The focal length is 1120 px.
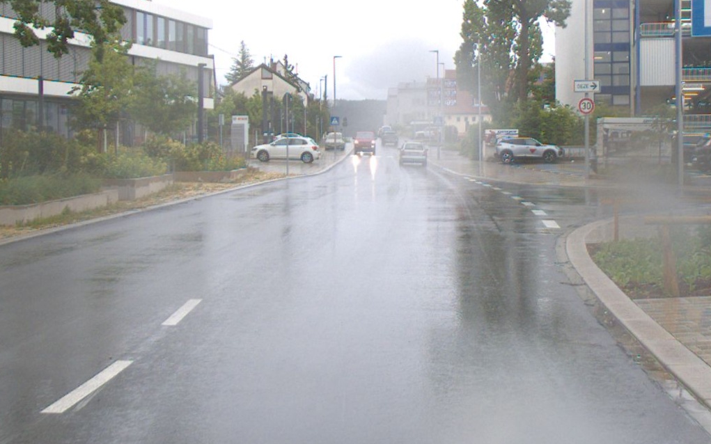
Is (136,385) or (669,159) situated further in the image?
(669,159)

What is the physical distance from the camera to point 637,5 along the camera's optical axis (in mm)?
75358

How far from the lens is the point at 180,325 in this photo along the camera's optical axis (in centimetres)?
947

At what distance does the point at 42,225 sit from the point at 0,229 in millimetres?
837

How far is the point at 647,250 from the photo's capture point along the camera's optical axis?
46.9 feet

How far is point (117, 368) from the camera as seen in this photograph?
7645 millimetres

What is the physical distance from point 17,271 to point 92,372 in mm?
12533

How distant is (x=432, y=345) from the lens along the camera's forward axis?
860 cm

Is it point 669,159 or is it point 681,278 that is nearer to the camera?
point 681,278

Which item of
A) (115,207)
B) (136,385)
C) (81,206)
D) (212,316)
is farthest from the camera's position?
(115,207)

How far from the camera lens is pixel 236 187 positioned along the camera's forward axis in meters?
36.6

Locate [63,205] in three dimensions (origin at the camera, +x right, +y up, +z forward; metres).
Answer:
(-5.44, 0.30, 21.39)

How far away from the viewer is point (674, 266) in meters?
12.2

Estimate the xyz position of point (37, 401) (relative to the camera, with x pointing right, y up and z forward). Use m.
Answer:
(-1.84, -0.99, 6.74)

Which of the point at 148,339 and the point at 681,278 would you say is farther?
the point at 681,278

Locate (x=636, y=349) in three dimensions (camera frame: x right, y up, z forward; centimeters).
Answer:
(214, -92, 852)

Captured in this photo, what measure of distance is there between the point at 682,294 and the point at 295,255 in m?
5.85

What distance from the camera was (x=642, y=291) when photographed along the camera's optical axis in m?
11.7

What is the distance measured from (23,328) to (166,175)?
80.8 feet

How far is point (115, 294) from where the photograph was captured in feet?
36.7

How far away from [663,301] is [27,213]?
12.0 m

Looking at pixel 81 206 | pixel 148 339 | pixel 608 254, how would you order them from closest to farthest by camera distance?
pixel 148 339, pixel 608 254, pixel 81 206

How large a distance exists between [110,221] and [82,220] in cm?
50
